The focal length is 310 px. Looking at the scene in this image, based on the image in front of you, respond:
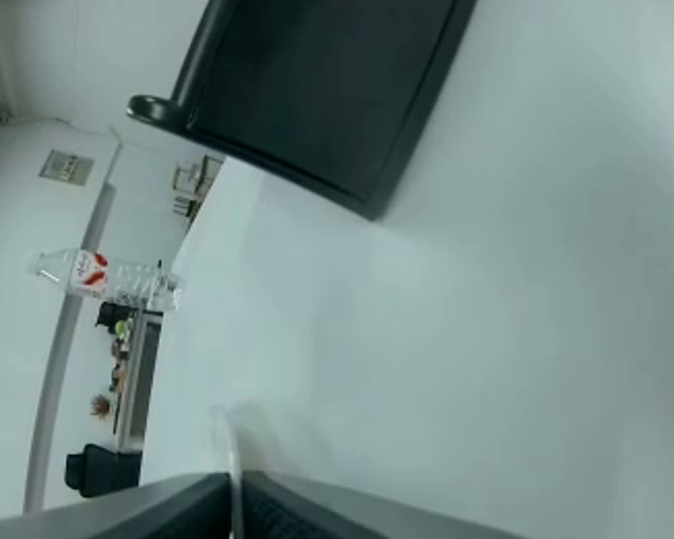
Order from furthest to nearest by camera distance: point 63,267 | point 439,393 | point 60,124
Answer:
point 60,124
point 63,267
point 439,393

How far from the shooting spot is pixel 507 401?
6.1cm

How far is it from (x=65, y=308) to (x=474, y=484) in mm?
3228

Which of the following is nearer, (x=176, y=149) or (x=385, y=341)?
(x=385, y=341)

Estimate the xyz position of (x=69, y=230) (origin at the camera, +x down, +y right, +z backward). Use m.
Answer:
(-0.502, -2.567, -2.356)

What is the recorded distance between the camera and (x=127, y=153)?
3187 mm

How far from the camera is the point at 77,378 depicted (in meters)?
1.971

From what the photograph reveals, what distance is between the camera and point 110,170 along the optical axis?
9.710ft

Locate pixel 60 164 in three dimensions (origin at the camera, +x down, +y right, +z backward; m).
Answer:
(-1.336, -2.909, -2.551)

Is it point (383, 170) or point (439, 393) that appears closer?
point (439, 393)

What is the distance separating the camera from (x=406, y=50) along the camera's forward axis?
0.094m

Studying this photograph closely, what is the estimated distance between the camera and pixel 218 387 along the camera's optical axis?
7.39 inches

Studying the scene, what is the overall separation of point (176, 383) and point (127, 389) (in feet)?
6.110

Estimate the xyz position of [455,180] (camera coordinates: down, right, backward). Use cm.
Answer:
(-2.4, 3.3, -8.9)

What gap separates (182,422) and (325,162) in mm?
260

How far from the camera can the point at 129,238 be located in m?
2.811

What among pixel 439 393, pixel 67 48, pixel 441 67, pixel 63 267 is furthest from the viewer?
pixel 67 48

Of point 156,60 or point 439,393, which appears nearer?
point 439,393

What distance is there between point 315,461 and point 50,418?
304.2cm

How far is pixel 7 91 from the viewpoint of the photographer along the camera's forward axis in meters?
2.099

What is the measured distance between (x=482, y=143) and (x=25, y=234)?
3.542 meters

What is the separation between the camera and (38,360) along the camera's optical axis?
5.685 feet
